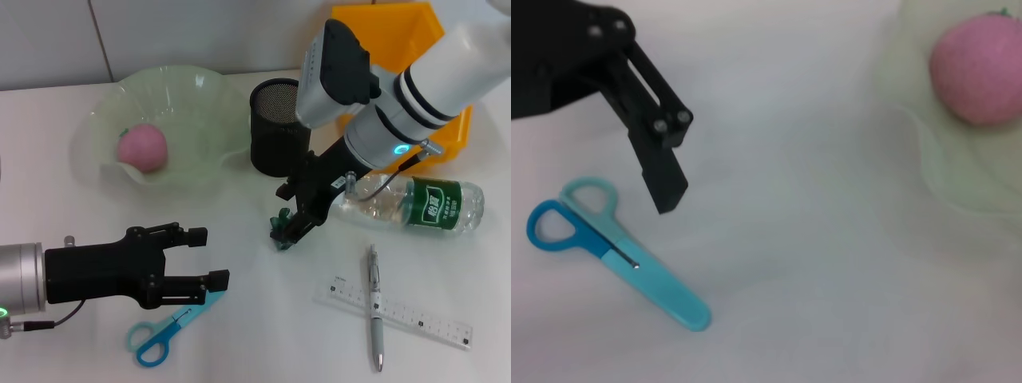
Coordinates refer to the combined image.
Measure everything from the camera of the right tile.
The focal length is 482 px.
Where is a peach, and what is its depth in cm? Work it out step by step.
Location: (981, 73)
Endpoints: (975, 17), (975, 124)
Apparent size = 124 - 17 = 107 px
Physical size: about 6.0 cm
Depth = focal length * physical size / apparent size = 482 * 6.0 / 107 = 27.0 cm
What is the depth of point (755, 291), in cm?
25.3
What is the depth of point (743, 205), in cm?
28.1
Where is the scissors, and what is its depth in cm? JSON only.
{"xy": [614, 258], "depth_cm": 26.0}
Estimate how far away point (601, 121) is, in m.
0.32
